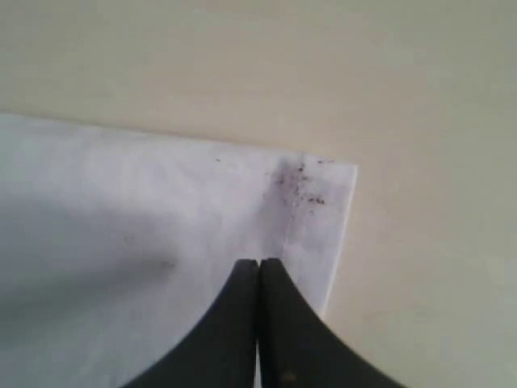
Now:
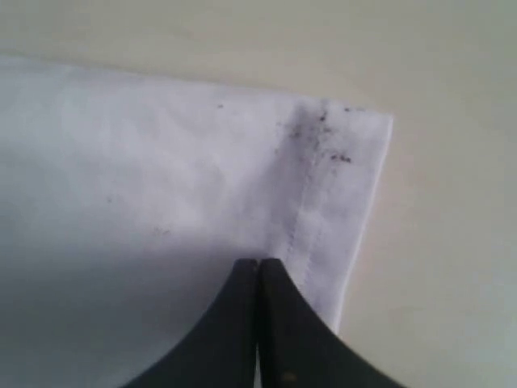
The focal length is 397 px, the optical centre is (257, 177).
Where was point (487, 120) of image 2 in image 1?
[436, 154]
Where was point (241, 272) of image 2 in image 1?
on the gripper
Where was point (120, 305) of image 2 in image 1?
[135, 318]
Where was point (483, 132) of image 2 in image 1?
[433, 163]
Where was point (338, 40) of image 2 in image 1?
[312, 91]
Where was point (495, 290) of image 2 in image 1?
[450, 295]
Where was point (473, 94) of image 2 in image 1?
[424, 132]
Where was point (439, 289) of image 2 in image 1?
[402, 296]
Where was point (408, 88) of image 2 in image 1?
[370, 129]
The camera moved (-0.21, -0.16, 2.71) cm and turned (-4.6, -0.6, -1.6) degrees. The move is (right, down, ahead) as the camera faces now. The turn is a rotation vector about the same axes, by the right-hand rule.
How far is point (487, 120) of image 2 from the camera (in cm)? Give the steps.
In image 1: (436, 154)
Lens distortion: small
With the camera's turn undone = (436, 154) rotated by (4.6, 0.6, 1.6) degrees = (443, 127)
Parallax in x = 443 − 487 = -44 px
Pixels from centre = 443 − 257 = 186 px
Depth = (focal length × move right − pixels from centre × move ahead) / parallax = (397 × (-0.21) − 186 × 2.71) / (-44) = (-83.37 − 504.06) / (-44) = -587.43 / (-44) = 13.4 cm
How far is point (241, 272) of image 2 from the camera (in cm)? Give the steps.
In image 1: it moves with the camera, so can't triangulate
Depth by eye ≈ 10.5 cm
